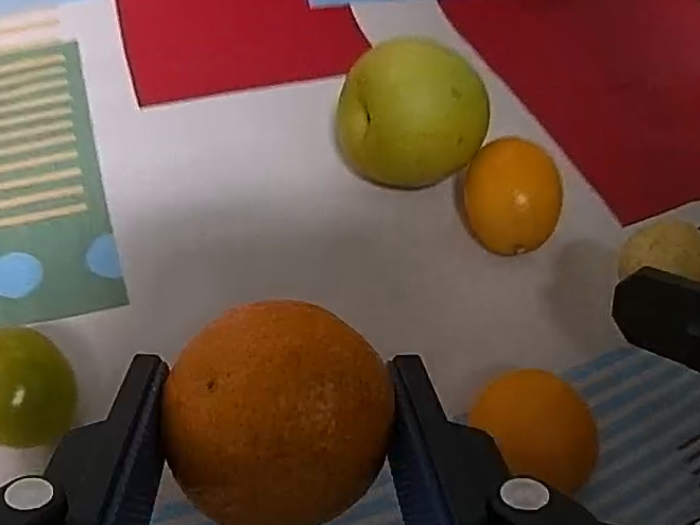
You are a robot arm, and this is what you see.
If the green apple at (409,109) is pushed straight away from the green tomato at (19,383), which way does the green apple slide in the image, right or left?
A: left B: right
=> B
Scanning the photo from right to left, which object comes up first: the green tomato at (19,383) or the green apple?
A: the green apple B: the green tomato
=> A
